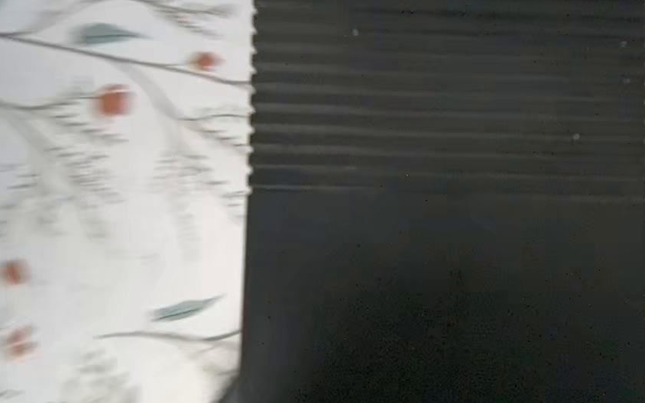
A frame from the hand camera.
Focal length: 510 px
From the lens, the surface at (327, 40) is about 8.3 centimetres away.
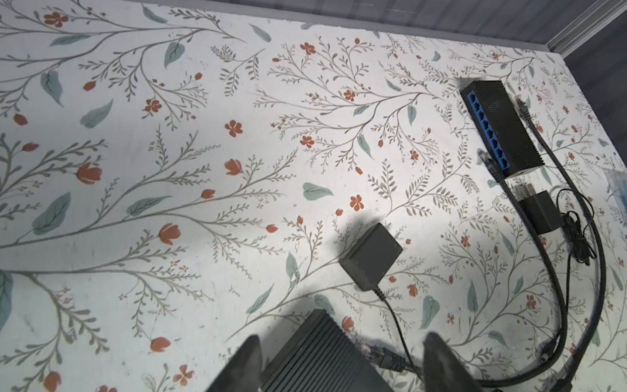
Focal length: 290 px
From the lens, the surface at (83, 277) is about 22.1 centimetres away.
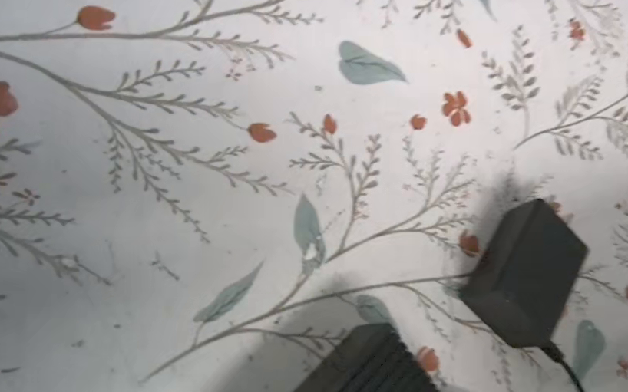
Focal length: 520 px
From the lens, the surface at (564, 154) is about 25.3 centimetres away.
